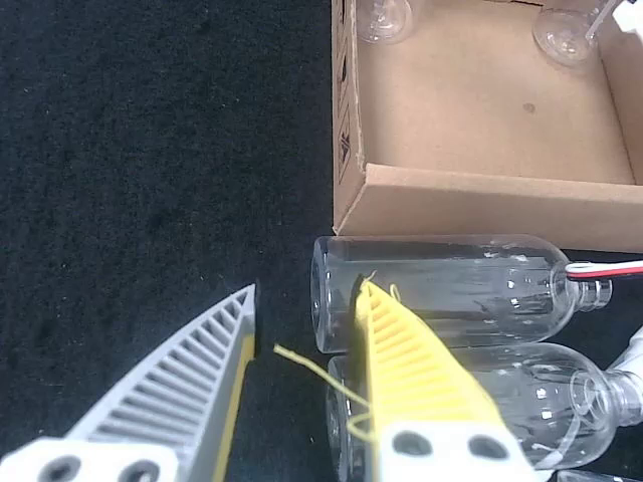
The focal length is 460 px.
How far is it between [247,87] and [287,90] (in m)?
0.02

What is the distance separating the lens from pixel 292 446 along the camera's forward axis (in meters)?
0.17

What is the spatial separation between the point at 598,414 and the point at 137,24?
10.94 inches

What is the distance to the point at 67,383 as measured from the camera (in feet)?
0.58

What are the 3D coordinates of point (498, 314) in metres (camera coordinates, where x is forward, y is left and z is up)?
(0.163, -0.067, -0.028)

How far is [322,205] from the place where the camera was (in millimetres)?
215

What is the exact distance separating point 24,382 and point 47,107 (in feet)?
0.43

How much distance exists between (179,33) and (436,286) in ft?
0.64

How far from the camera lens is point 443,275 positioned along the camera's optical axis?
164 mm

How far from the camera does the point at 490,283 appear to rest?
0.16m

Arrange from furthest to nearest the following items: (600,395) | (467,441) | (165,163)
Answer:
(165,163) → (600,395) → (467,441)

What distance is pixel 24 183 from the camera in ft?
0.68

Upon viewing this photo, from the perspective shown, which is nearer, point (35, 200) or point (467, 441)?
point (467, 441)

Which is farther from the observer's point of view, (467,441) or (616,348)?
(616,348)

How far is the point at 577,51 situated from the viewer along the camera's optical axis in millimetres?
266

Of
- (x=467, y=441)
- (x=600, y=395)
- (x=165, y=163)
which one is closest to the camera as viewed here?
(x=467, y=441)

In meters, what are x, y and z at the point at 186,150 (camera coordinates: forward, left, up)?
(0.222, 0.060, 0.041)

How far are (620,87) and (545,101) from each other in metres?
0.04

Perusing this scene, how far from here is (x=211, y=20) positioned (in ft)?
0.84

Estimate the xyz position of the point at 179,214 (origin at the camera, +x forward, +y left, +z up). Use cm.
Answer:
(20.8, 6.0, 0.9)

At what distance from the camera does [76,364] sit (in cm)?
17.8

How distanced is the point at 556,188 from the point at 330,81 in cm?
12.7

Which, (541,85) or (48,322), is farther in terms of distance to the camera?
(541,85)
